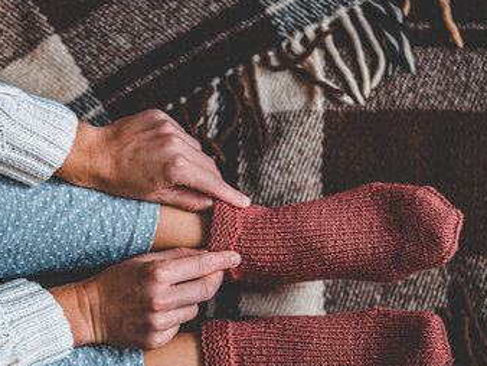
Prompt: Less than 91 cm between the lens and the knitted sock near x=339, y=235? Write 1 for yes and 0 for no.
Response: 1

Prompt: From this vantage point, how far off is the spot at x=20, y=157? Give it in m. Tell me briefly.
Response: From the lens, the spot at x=20, y=157 is about 0.641 m away.

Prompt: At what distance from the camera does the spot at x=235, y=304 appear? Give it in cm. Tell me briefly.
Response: The spot at x=235, y=304 has a depth from the camera of 77.2 cm.

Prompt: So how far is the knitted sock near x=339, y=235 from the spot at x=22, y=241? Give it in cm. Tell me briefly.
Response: The knitted sock near x=339, y=235 and the spot at x=22, y=241 sit about 27.5 cm from each other.

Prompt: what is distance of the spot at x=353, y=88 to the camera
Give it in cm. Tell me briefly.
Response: The spot at x=353, y=88 sits 77.8 cm from the camera.

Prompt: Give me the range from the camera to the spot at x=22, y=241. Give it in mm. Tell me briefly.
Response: The z-distance from the camera to the spot at x=22, y=241 is 669 mm.

